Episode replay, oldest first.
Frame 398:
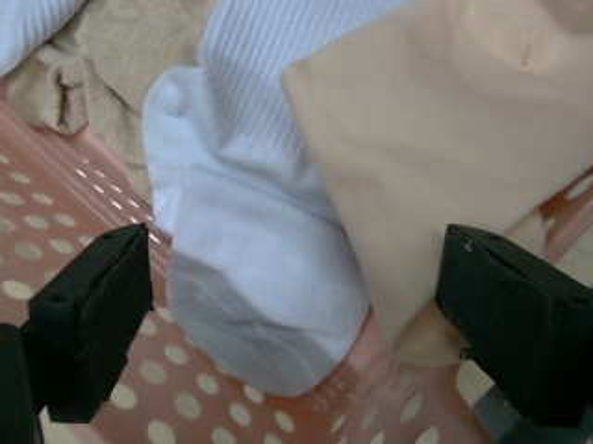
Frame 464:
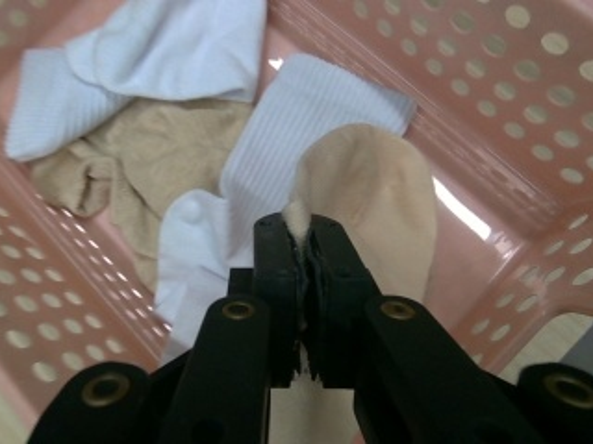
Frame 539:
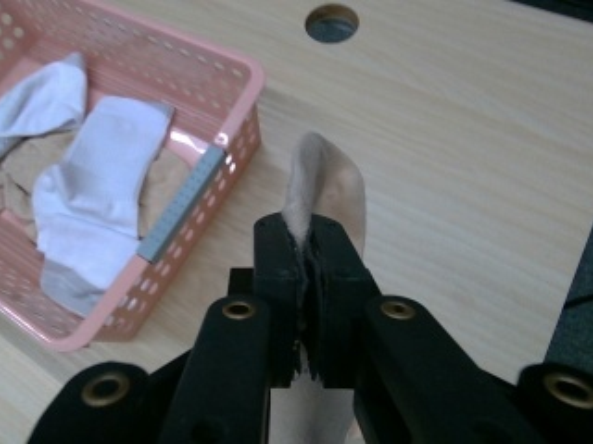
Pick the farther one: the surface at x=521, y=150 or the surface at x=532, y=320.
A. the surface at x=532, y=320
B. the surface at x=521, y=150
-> B
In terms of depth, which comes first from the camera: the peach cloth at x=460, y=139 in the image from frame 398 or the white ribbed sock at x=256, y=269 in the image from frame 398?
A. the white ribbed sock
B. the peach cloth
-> B
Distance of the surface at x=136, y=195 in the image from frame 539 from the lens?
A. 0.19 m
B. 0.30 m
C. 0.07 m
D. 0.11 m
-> B
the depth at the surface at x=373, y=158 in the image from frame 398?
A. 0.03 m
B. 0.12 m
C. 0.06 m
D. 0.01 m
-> B
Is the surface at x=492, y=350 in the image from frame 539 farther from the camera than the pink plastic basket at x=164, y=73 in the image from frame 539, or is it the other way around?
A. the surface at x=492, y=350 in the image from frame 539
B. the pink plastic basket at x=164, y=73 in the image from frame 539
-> B
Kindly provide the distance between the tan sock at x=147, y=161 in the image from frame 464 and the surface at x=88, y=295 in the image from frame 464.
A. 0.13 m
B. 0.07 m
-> B
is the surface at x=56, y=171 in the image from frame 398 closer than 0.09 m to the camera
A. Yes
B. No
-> B
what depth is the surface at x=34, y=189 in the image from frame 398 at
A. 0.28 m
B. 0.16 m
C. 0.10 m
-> B
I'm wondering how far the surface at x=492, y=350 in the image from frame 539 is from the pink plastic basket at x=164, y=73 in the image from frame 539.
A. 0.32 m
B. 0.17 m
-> A
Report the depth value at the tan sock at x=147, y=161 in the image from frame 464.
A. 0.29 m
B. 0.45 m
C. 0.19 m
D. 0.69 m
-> C
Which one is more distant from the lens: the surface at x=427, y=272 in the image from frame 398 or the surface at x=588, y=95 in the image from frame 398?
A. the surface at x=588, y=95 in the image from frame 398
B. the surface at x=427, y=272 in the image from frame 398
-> A
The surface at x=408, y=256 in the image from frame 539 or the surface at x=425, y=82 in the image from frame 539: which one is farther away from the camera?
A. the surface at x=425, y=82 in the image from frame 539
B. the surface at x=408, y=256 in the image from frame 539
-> A
